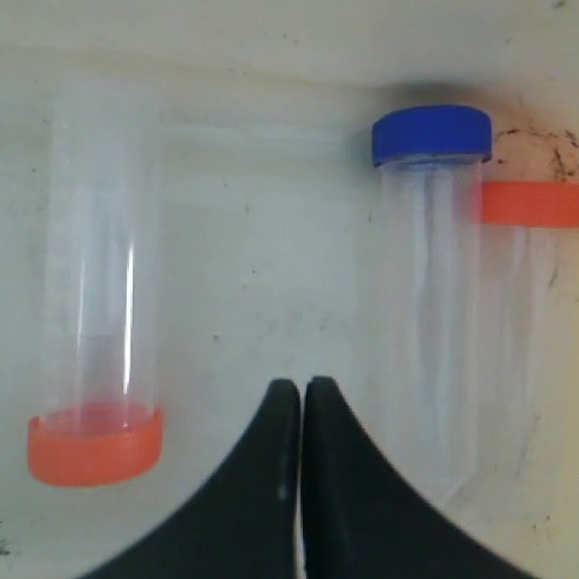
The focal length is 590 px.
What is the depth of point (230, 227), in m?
0.182
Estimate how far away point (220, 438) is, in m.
0.186
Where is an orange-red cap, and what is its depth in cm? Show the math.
Location: (531, 204)
Endpoints: (536, 226), (538, 182)
Apparent size = √((538 - 536)² + (226 - 182)²) = 44 px
Actual size ≈ 1.3 cm
Distance = focal length · actual size / apparent size = 590 · 1.3 / 44 = 17.4 cm
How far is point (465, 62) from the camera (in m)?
0.149
